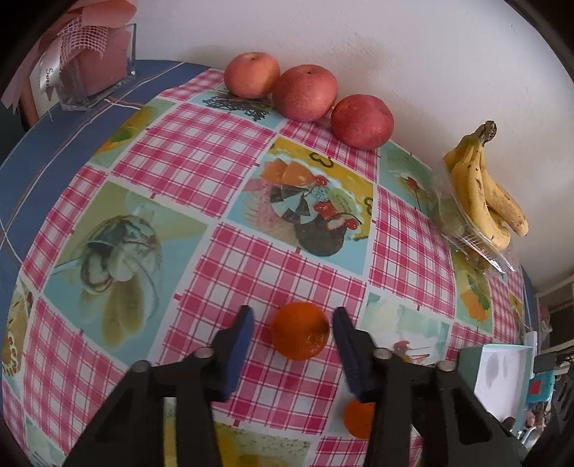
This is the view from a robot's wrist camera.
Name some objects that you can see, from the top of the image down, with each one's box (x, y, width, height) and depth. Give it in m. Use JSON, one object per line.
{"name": "red apple", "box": [224, 52, 57, 47], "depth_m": 0.192}
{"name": "red apple", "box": [273, 64, 65, 58], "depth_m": 0.192}
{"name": "red apple", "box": [331, 94, 63, 56], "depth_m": 0.201}
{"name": "orange fruit", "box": [260, 158, 27, 26], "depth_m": 0.182}
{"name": "clear plastic container", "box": [431, 159, 86, 114], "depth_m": 0.197}
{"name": "orange fruit", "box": [281, 162, 34, 25], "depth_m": 0.188}
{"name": "orange fruit", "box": [271, 302, 59, 58], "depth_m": 0.114}
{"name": "orange fruit", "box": [344, 399, 31, 41], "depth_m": 0.106}

